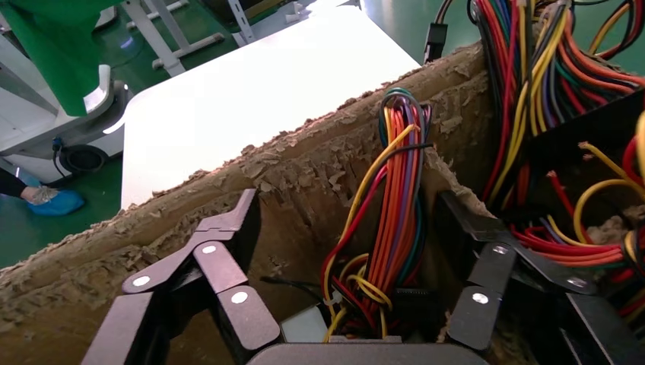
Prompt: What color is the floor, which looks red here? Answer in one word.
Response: Green

Prompt: At what distance from the camera does pixel (112,146) appear? Tell me briefly.
Response: In camera coordinates, pixel (112,146) has a depth of 164.3 cm.

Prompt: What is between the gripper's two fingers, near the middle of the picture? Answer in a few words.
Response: A bundle of colored wires

Prompt: Depth estimate for the point at (304,325), please. Use a full sentence.
Response: Along the camera's viewing axis, the point at (304,325) is 23.0 cm out.

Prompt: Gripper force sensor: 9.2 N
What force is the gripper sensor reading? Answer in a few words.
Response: 9.2 N

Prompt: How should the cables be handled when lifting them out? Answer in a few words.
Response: Gently, without yanking or snagging them

